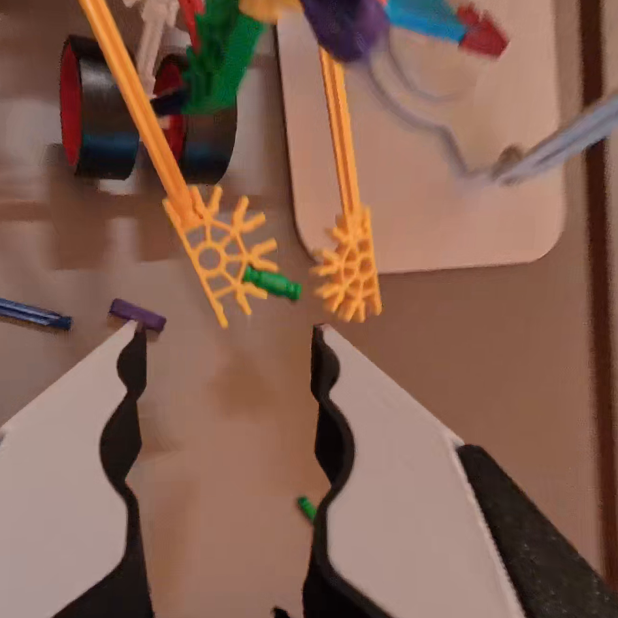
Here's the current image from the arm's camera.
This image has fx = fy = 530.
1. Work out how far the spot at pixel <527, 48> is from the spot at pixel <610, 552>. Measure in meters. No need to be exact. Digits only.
0.30
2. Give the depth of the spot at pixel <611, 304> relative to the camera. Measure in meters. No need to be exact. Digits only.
0.35
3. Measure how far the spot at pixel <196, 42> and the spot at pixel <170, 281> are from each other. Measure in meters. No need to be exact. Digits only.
0.11
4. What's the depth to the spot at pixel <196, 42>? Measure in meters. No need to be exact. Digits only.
0.14
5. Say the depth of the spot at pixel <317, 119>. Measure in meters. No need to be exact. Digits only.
0.27
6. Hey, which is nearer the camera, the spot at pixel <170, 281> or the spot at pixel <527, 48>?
spot at pixel <170, 281>
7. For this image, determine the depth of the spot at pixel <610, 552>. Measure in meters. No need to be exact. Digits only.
0.34
